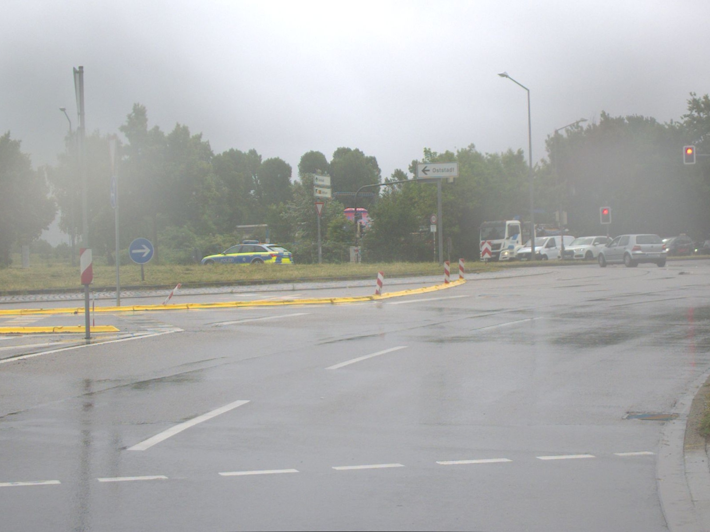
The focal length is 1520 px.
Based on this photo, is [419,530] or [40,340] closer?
[419,530]

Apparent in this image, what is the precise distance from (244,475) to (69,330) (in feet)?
42.5

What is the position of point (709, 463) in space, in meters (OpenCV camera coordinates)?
(2.38, 1.32, 10.22)

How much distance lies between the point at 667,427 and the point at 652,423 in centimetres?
38

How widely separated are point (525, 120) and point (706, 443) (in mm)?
35184

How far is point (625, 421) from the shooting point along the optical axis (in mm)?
12298

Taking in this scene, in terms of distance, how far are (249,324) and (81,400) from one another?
3342mm

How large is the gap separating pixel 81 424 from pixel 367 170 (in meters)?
25.7

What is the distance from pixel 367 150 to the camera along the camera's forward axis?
150 ft

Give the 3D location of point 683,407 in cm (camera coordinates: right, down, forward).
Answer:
(286, 122, 1326)

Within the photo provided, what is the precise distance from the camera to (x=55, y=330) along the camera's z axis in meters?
21.8

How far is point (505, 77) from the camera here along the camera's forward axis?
45131mm

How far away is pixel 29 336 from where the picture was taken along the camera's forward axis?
21.3 m

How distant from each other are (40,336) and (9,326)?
0.80 m

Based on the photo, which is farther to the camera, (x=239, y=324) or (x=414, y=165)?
(x=414, y=165)

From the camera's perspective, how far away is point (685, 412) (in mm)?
12892

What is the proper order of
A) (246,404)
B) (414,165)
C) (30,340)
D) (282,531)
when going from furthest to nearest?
(414,165), (30,340), (246,404), (282,531)

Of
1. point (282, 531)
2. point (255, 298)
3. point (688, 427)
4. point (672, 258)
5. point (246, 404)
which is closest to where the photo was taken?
point (282, 531)

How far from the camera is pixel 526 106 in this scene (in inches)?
1784

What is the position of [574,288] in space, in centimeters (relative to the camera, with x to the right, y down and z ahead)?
(480, 49, 3333)

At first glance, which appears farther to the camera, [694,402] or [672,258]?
[672,258]

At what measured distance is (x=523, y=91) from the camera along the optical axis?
4503 centimetres

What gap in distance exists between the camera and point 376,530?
777 centimetres
